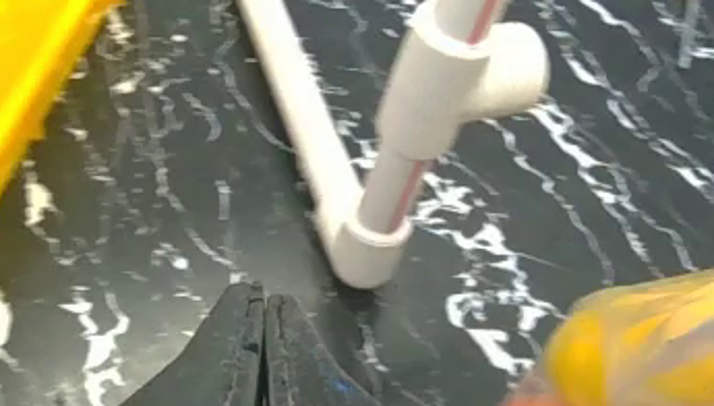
Q1. Now find how far the surface at (708,5) is from the surface at (147,75).
A: 0.22m B: 1.78m C: 0.88m D: 0.44m
A1. D

Q2. So how far is the surface at (340,162) from the surface at (576,117)?
A: 0.07m B: 0.19m C: 0.12m
A2. B

Q3. What distance separates the surface at (708,5) from the camera?
A: 2.87m B: 0.71m C: 5.79m D: 1.43m
A3. B

